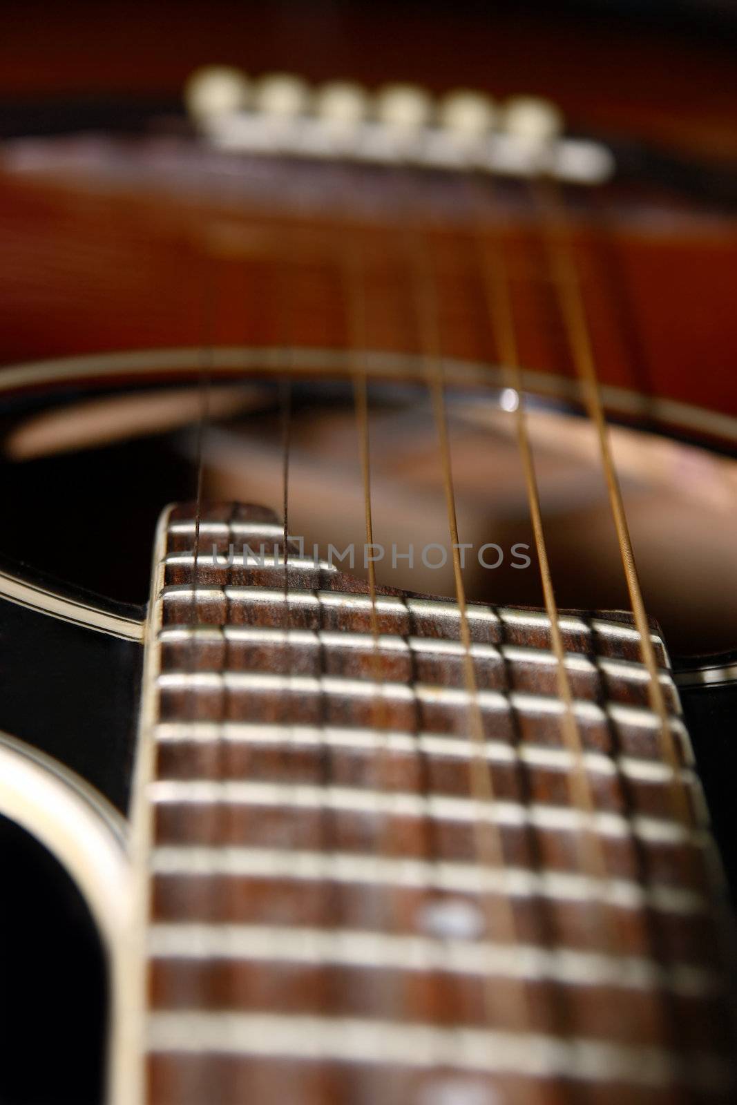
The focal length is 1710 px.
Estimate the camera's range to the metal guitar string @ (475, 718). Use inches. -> About 6.9 inches from the camera.
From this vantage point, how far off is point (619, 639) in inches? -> I'd estimate 7.4 inches.
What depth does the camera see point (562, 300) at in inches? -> It's 9.8 inches away.
